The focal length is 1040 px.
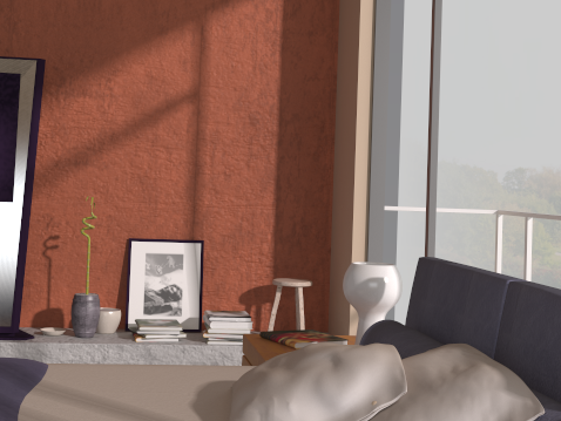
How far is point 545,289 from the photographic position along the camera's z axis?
8.66 feet

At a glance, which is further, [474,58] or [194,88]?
[474,58]

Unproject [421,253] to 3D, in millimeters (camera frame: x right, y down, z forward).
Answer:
(3231, 979, 23998)

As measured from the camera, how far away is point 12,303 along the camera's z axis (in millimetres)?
5831

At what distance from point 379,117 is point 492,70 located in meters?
17.8

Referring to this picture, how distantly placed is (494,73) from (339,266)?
17.6 meters

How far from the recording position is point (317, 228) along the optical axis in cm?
659

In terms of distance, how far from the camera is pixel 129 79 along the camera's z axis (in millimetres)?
6366

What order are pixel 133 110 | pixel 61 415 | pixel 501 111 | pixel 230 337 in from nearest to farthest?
pixel 61 415
pixel 230 337
pixel 133 110
pixel 501 111

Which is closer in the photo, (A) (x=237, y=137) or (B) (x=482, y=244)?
(A) (x=237, y=137)

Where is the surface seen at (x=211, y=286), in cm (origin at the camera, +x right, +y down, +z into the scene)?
(-42, 47, 649)

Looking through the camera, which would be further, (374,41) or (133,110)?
(133,110)

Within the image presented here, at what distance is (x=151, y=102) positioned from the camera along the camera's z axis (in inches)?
252

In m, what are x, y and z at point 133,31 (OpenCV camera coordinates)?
(-0.91, -1.11, 6.36)

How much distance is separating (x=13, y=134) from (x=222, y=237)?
1.44 meters

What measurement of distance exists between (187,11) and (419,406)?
446cm

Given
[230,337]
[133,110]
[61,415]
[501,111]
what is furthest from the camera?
[501,111]

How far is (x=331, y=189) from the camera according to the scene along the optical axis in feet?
21.6

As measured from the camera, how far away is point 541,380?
2.53 meters

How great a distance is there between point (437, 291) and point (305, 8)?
3.50 metres

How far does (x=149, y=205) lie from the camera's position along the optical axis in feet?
21.0

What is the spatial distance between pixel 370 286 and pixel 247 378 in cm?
104

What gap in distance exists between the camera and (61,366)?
3460mm
